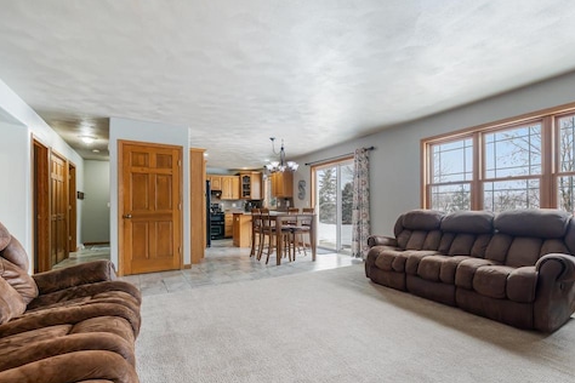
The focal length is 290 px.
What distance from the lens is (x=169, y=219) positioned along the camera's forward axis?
502 centimetres

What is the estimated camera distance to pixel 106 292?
2030mm

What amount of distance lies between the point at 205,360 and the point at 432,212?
11.1 ft

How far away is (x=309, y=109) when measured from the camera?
14.6 ft

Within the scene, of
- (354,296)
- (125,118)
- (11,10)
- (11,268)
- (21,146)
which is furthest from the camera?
(125,118)

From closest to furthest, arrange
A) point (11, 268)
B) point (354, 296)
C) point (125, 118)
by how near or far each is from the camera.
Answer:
point (11, 268) < point (354, 296) < point (125, 118)

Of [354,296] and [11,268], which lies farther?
[354,296]

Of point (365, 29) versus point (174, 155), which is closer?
point (365, 29)

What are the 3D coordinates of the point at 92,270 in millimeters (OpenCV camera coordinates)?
(-1475, 615, 2266)

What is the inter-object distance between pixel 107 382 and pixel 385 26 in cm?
281

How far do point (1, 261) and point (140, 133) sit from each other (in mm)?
3358

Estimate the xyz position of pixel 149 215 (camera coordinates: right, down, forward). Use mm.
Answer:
(-2229, 408, 4870)

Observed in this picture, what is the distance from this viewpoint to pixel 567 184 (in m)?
3.28

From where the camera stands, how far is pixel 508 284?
96.4 inches

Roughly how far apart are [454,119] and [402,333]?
3430 millimetres

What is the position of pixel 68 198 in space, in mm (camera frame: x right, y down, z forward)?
(-4635, 175, 6444)

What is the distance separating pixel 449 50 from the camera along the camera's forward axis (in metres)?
2.77

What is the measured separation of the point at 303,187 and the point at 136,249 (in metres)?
4.57

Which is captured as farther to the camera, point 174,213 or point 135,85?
point 174,213

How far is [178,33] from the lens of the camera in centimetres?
256

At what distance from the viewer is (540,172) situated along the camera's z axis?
350 cm

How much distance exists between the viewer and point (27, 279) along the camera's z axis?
2.02 meters

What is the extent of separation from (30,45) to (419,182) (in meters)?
5.09
